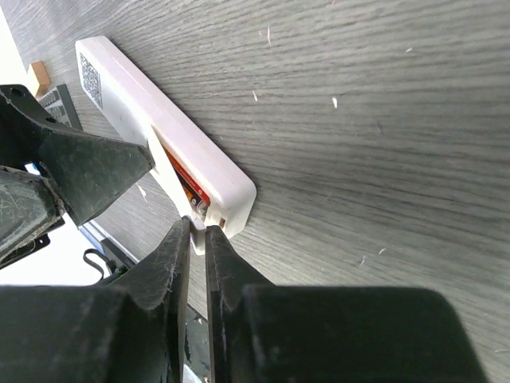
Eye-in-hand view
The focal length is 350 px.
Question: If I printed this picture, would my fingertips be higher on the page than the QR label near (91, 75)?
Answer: No.

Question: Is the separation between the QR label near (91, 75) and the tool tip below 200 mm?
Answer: Yes.

